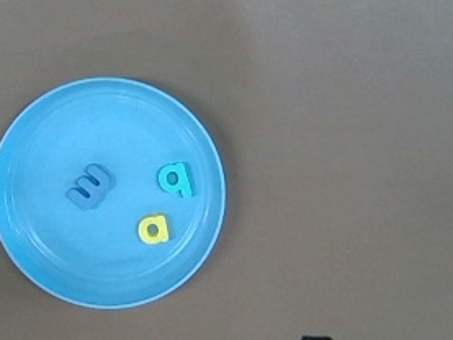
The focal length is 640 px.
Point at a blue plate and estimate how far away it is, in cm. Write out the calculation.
Pixel: (53, 250)
Opposite edges: (98, 308), (117, 79)
Span in the image = √((117 − 98)² + (308 − 79)²) = 230 px
True span ≈ 19.7 cm
Depth = focal length × true span ÷ span in the image = 640 × 19.7 ÷ 230 = 54.8 cm
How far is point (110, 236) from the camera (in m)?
0.554
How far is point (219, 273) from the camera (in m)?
0.560
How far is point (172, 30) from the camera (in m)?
0.540
